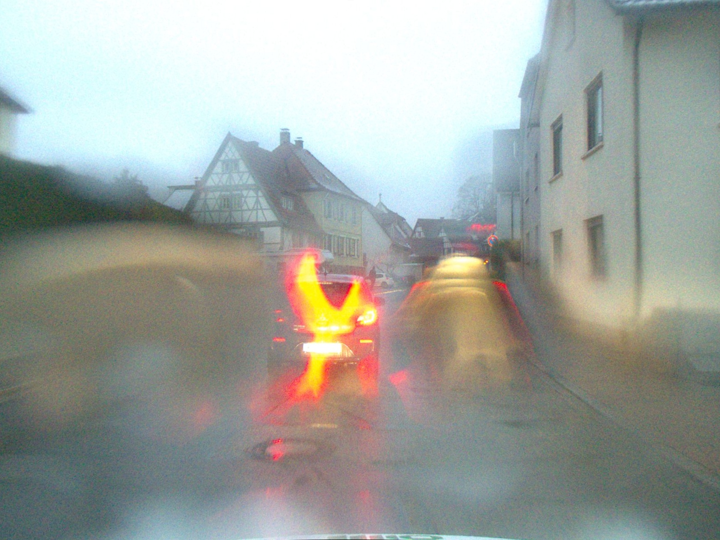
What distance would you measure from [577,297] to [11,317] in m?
12.0

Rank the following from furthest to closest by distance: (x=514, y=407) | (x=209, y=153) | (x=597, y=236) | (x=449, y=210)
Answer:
1. (x=209, y=153)
2. (x=449, y=210)
3. (x=597, y=236)
4. (x=514, y=407)

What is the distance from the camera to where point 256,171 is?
5172 cm

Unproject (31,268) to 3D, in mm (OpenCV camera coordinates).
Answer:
(-5547, -27, 12172)

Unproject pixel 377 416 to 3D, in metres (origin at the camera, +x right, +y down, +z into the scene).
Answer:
(0.20, 1.59, 8.28)

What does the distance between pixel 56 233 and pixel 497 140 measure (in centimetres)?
4104

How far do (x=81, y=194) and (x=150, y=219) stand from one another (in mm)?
4244

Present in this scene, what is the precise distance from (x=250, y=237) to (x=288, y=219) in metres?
4.27

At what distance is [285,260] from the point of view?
1751 inches

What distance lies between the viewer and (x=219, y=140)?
5125 centimetres

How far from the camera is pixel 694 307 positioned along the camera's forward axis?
13.1 metres

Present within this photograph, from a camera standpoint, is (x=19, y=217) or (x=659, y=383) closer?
(x=19, y=217)

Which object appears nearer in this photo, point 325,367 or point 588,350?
point 325,367

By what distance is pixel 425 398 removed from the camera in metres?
9.01

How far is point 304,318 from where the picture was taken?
9.61 meters

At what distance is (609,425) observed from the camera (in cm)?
752

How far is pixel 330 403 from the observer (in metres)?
9.39

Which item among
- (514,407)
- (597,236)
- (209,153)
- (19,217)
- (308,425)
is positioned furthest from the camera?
(209,153)

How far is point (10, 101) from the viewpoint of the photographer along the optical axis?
36.6m

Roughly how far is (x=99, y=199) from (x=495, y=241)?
3026 centimetres

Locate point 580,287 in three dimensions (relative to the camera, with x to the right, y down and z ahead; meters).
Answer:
(5.06, 0.38, 16.79)

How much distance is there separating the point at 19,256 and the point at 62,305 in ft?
5.64

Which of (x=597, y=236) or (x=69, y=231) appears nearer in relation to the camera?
(x=69, y=231)
